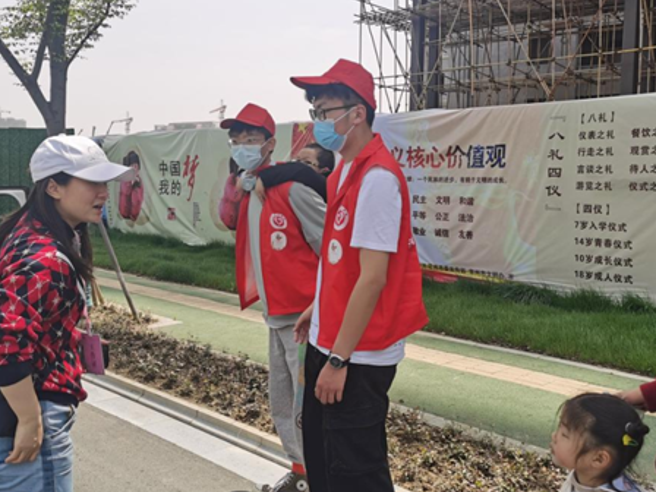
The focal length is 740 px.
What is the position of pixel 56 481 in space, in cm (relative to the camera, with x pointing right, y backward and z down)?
(-80, -216, 69)

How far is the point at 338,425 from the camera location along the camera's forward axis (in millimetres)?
2654

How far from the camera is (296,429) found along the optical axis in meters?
3.67

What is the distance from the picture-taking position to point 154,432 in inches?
191

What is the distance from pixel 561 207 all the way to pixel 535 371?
3.06 m

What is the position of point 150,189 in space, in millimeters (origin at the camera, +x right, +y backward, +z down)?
(-3955, -16216, -1253)

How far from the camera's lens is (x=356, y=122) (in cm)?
286

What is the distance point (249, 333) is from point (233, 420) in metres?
2.73

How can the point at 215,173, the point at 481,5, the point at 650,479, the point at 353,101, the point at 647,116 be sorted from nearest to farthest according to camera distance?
1. the point at 353,101
2. the point at 650,479
3. the point at 647,116
4. the point at 215,173
5. the point at 481,5

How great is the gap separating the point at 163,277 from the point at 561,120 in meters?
6.24

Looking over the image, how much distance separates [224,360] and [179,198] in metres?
9.66

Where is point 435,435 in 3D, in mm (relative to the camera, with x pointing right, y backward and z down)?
(645, -4501, 1139)

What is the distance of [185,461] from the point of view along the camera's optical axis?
172 inches

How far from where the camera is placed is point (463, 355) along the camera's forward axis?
6.64 metres

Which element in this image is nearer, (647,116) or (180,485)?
(180,485)

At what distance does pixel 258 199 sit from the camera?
3724 millimetres

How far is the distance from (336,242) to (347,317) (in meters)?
0.31

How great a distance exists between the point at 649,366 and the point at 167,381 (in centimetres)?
380

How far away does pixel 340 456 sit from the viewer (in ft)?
8.69

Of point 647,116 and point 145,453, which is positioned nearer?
point 145,453

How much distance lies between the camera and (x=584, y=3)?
17.4 meters

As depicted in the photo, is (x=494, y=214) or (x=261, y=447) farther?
(x=494, y=214)

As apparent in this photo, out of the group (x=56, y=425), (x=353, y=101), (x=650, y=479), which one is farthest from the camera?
(x=650, y=479)
